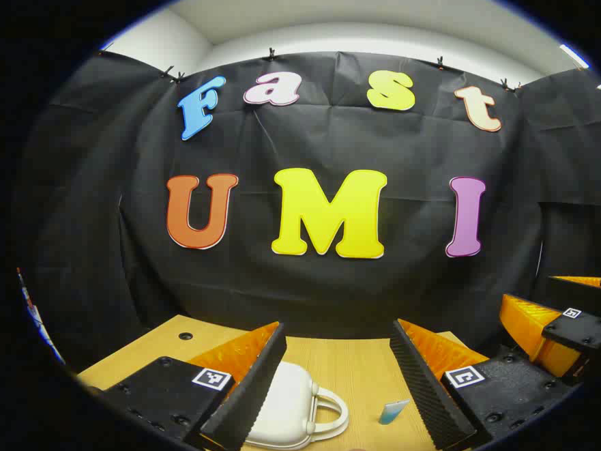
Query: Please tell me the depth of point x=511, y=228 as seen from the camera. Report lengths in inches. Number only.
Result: 19.8
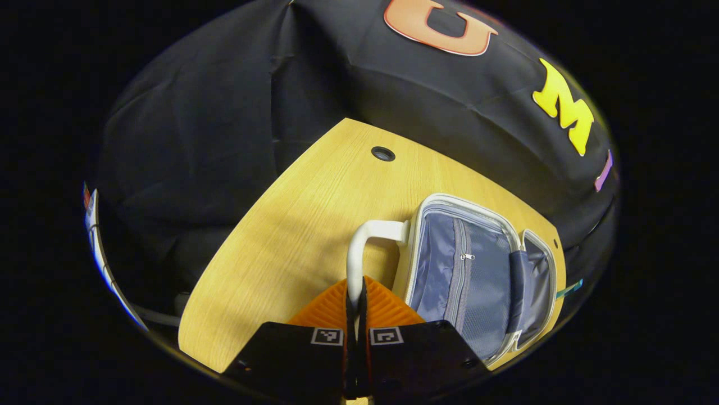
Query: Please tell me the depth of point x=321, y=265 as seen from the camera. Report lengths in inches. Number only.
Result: 6.8
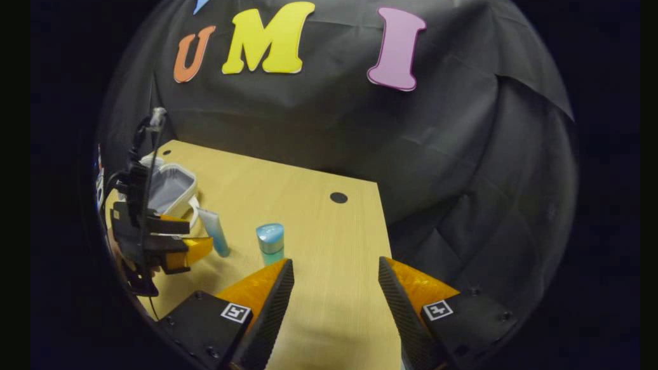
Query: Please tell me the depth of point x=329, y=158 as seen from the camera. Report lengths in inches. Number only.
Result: 29.7
